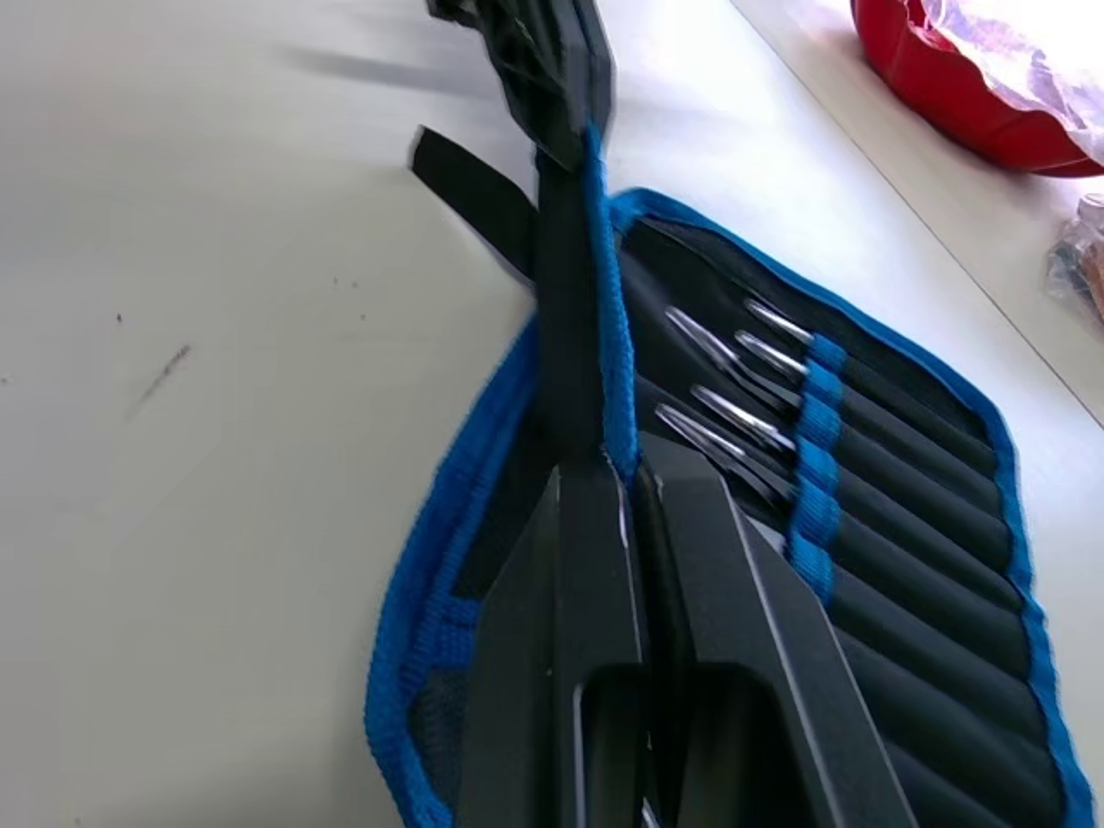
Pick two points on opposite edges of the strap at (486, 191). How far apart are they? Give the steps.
True span ≈ 1.9 cm
Edge pixels: (460, 219), (502, 175)
Apparent span = sqrt((502 - 460)^2 + (219 - 175)^2) = 61 px
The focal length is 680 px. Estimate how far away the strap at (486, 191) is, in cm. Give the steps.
Depth = focal length * true span / apparent span = 680 * 1.9 / 61 = 21.2 cm
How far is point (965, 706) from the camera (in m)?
0.16
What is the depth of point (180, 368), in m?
0.14
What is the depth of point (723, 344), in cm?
20.4
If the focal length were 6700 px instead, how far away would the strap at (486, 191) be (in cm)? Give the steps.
Depth = focal length * true span / apparent span = 6700 * 1.9 / 61 = 208.7 cm
